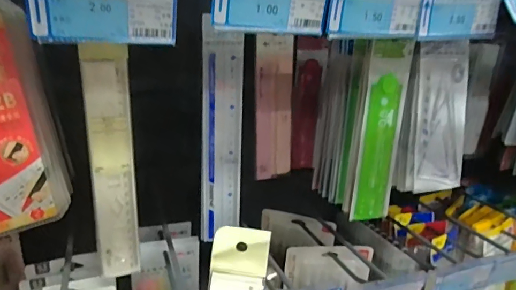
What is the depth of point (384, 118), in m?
0.439
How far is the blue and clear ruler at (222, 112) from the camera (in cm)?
42.6
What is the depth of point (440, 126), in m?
0.457
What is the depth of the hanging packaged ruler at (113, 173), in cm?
37.5
